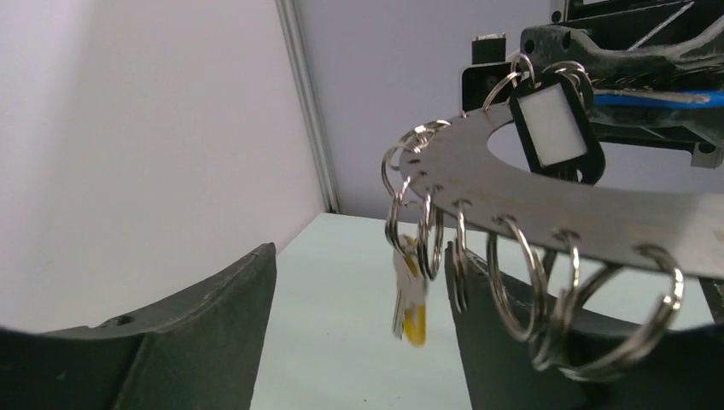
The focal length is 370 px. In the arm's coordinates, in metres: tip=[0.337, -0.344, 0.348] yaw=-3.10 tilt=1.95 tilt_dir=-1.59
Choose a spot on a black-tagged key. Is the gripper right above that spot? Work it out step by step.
Black-tagged key: pixel (562, 145)
Spot straight below the gripper: below the picture
Offset right in the picture ≈ 0.073 m
Offset up in the picture ≈ -0.010 m, ignoring height (the point only appears above the landing spot because of the viewpoint)
Picture right, in the arm's axes = (cos(yaw), sin(yaw)) = (cos(-3.10), sin(-3.10)) = (-0.999, -0.042)
Picture up, in the arm's axes = (-sin(yaw), cos(yaw)) = (0.042, -0.999)
Move = offset right · picture right + offset up · picture up = 0.073 · (-0.999, -0.042) + (-0.010) · (0.042, -0.999) = (-0.073, 0.007) m
New position = tip + move = (0.337, -0.344) + (-0.073, 0.007) = (0.264, -0.337) m
Length of the move = √((-0.073)² + 0.007²) = 0.073 m
Lined up (within 0.02 m)? 0.073 ≥ 0.02, so no
